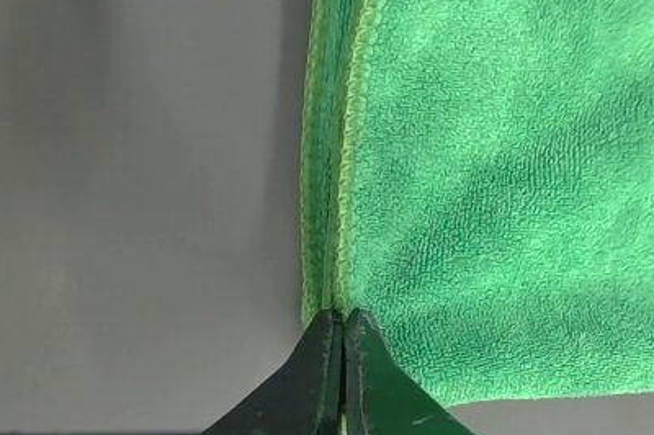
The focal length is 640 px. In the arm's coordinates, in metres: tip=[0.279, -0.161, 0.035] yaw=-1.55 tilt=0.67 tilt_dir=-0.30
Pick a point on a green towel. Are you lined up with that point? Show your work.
Green towel: pixel (581, 121)
Where the gripper would land if lowered straight down: (334, 311)
Offset right in the picture: about 0.063 m
Offset up in the picture: about 0.045 m
Picture right, in the arm's axes = (cos(yaw), sin(yaw)) = (cos(-1.55), sin(-1.55)) = (0.021, -1.000)
Picture up, in the arm's axes = (-sin(yaw), cos(yaw)) = (1.000, 0.021)
Move = offset right * picture right + offset up * picture up = 0.063 * (0.021, -1.000) + 0.045 * (1.000, 0.021) = (0.046, -0.062) m
Target = tip + move = (0.279, -0.161) + (0.046, -0.062) = (0.325, -0.223) m
Distance to move = sqrt(0.046^2 + (-0.062)^2) = 0.077 m
Lined up (within 0.02 m)? 0.077 >= 0.02, so no
